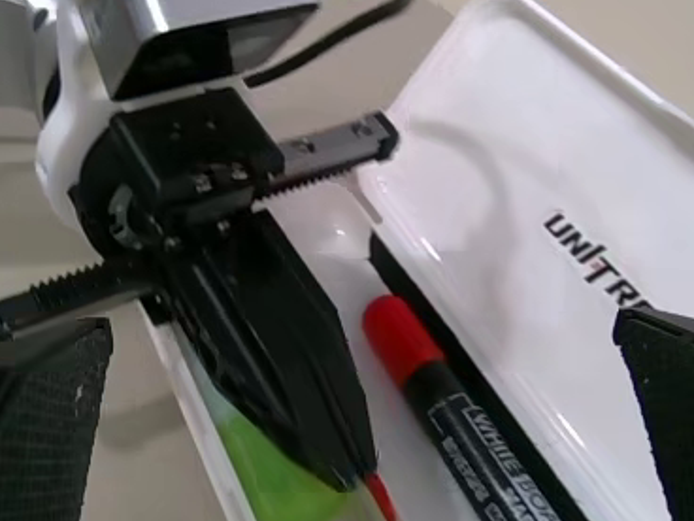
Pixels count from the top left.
Q: What's the depth of the surface at 257,129 in this frame?
A: The distance from the camera to the surface at 257,129 is 17.6 cm.
Q: Camera distance of the surface at 604,138?
A: Looking through the camera, the surface at 604,138 is about 22.4 cm away.
Q: distance from camera to the surface at 668,233?
A: The z-distance from the camera to the surface at 668,233 is 20.7 cm.
